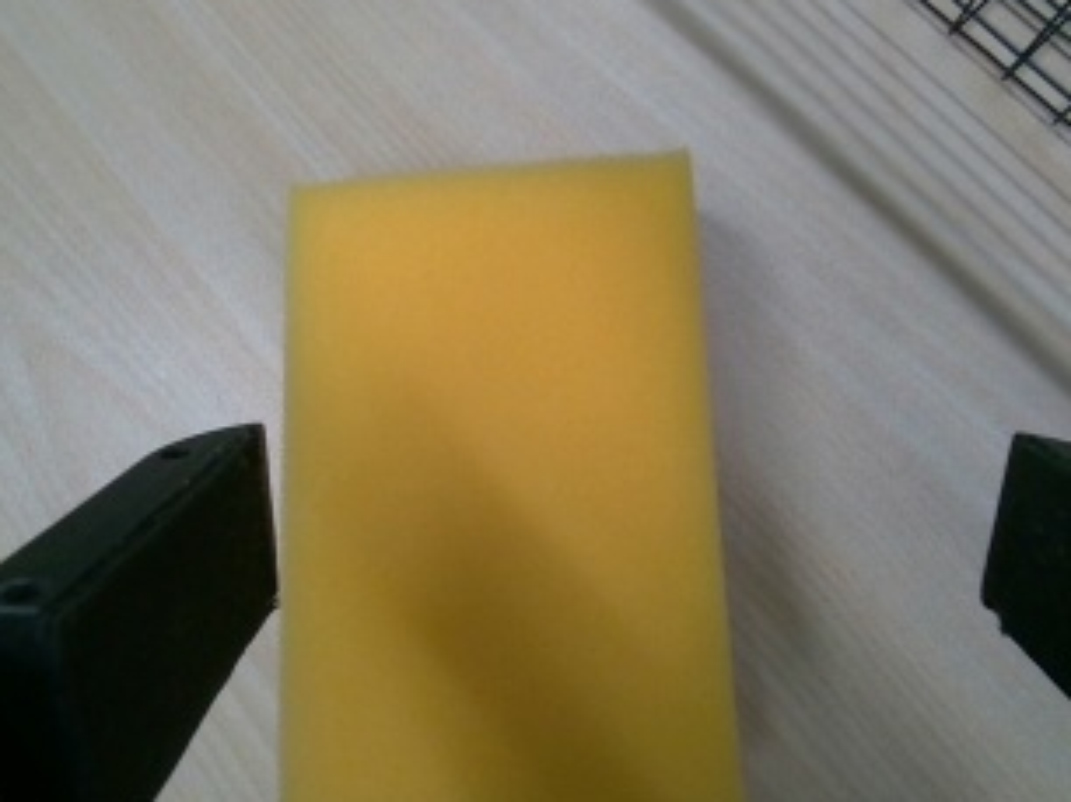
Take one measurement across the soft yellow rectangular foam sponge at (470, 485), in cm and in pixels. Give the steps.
Real size ~ 6.5 cm
Endpoints: (288, 485), (712, 485)
Size in the image = 712 - 288 = 424 px
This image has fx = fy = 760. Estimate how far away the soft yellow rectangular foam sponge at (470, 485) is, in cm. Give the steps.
Distance = focal length * real size / size in the image = 760 * 6.5 / 424 = 11.7 cm
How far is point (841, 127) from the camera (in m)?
0.15
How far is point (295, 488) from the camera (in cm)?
11.8
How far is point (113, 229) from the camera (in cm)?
16.6
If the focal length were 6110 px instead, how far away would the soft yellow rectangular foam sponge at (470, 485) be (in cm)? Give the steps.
Distance = focal length * real size / size in the image = 6110 * 6.5 / 424 = 93.7 cm
